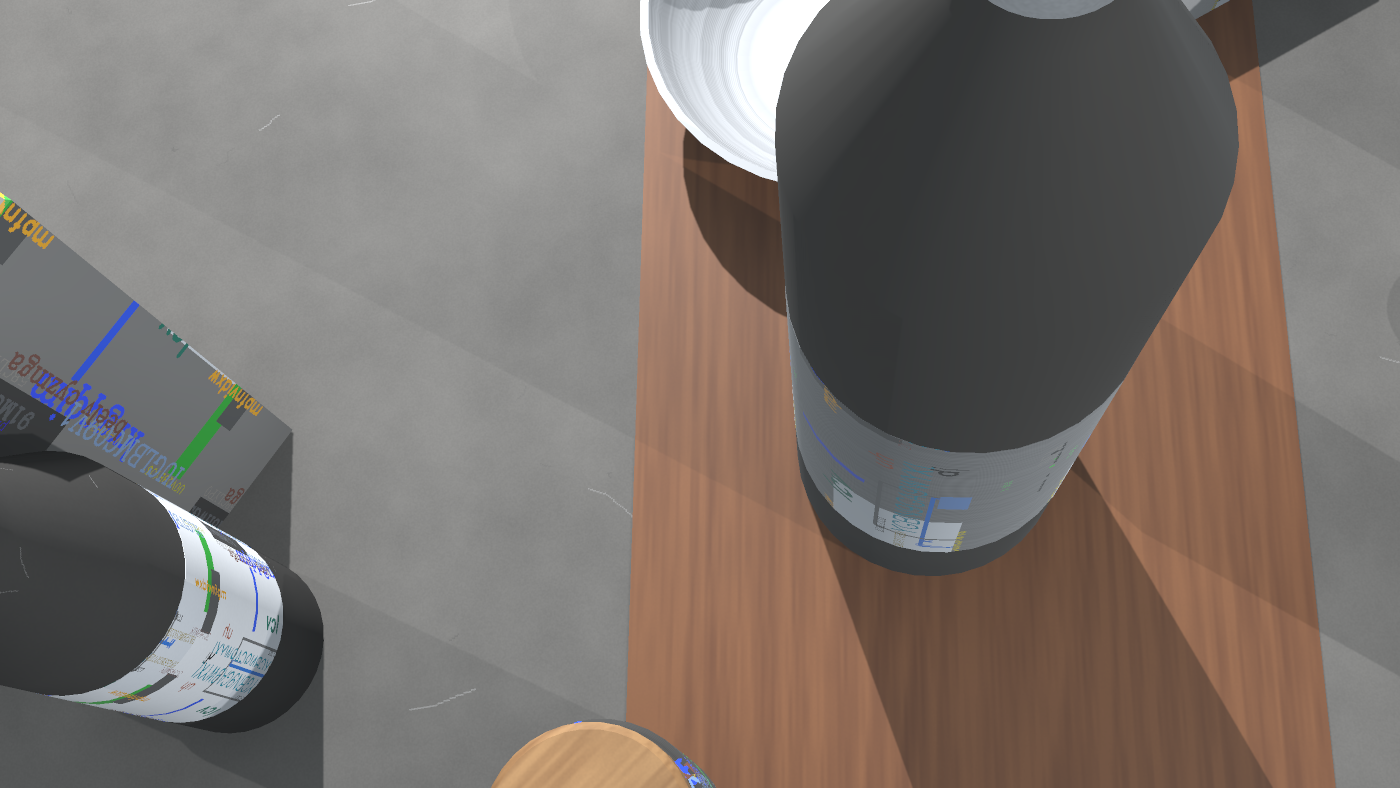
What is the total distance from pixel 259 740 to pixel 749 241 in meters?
0.240

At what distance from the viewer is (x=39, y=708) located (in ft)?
1.662

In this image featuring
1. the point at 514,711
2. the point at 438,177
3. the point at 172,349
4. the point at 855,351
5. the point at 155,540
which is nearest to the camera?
the point at 855,351

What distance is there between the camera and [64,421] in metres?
0.410

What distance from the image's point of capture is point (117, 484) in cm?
37.9

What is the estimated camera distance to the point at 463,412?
526mm

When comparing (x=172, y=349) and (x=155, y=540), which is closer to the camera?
(x=155, y=540)

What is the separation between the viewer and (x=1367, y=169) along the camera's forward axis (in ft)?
1.727

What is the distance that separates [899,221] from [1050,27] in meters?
0.049

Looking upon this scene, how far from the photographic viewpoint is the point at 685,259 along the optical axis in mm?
536

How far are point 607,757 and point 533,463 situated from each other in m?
0.157

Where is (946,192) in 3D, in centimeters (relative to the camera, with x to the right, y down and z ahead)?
(4.2, -3.4, 25.5)

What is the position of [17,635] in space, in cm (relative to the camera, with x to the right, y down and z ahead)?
(-16.0, 5.7, 35.1)

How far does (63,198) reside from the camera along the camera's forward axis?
565mm

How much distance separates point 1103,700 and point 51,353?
0.330 m

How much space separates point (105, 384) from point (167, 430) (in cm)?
4.3

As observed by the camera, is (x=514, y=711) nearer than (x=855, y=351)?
No

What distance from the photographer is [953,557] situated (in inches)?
18.37

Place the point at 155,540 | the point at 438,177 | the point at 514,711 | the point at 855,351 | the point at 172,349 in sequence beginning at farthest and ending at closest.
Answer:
the point at 438,177 > the point at 514,711 > the point at 172,349 > the point at 155,540 > the point at 855,351

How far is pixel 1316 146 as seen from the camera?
1.740ft

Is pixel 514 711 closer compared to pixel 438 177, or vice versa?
pixel 514 711

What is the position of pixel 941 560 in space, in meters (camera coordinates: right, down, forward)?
(0.076, 0.052, 0.470)
